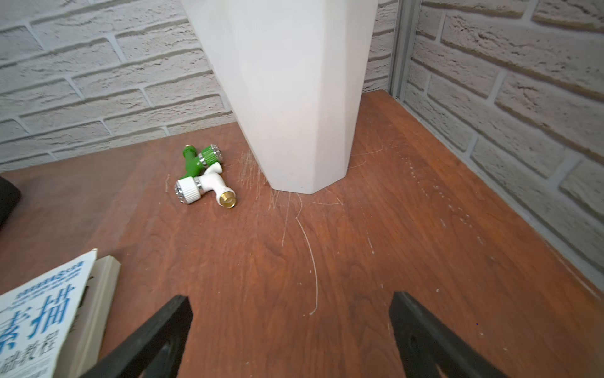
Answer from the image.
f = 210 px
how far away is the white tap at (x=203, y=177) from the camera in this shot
It's roughly 34.5 cm from the lens.
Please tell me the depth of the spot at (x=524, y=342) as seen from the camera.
16.8 cm.
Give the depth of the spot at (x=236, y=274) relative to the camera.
25.3 cm or so.
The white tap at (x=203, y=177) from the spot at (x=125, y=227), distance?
About 14.8 cm.
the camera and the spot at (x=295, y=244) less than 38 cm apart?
yes
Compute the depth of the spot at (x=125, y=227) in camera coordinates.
I'd say 34.5 cm.
